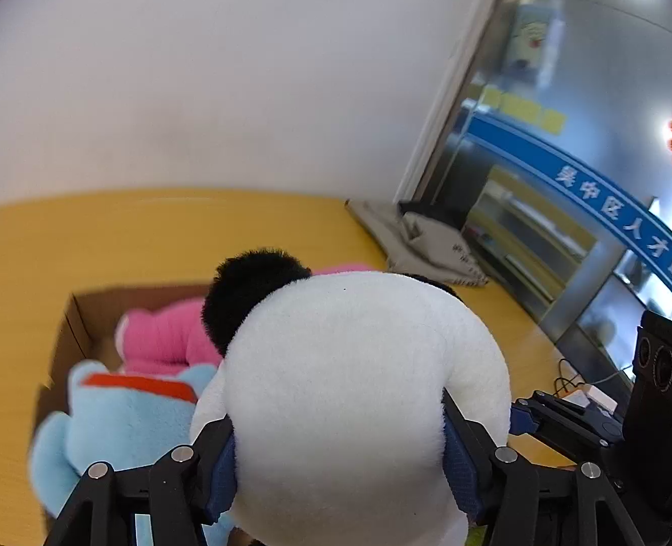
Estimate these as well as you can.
distance from camera to pixel (128, 504)? A rough figure will do.
Answer: Roughly 2 in.
Estimate how far from the lens pixel (548, 81) is. A rough figure will do.
Answer: About 25 in from the camera.
What distance separates pixel (122, 165) from the camera? A rough figure will do.
Answer: The depth is 25 in.
More than 60 in between the camera and pixel (568, 250)? Write 1 for yes and 0 for no.
Answer: 0
